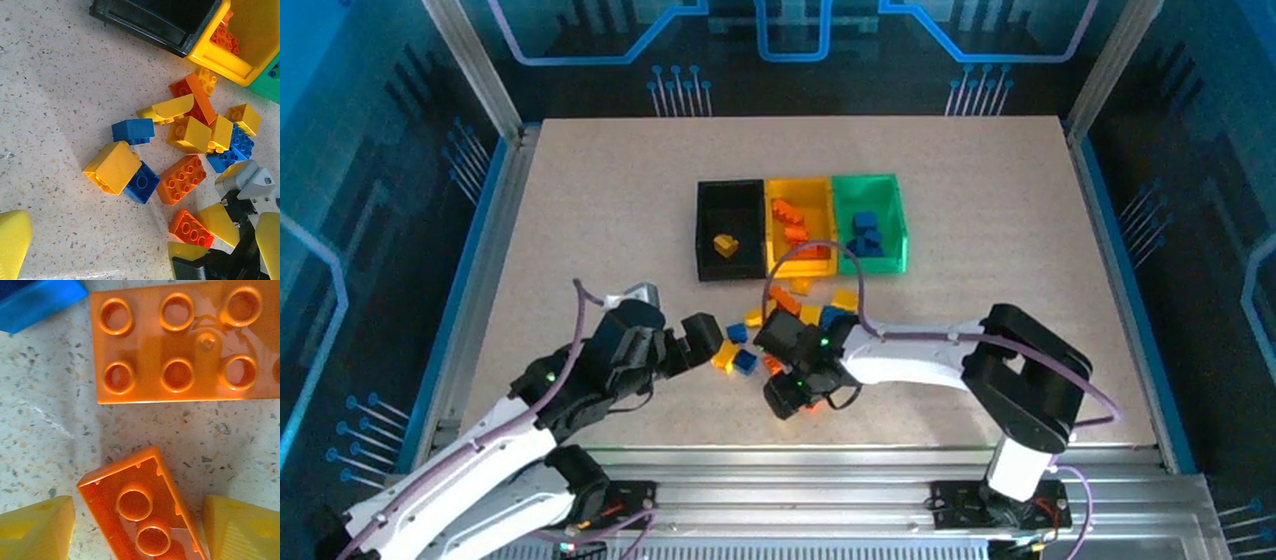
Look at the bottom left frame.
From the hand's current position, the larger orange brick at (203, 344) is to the right.
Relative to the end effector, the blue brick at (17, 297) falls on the left.
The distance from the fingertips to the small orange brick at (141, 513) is 1.1 cm.
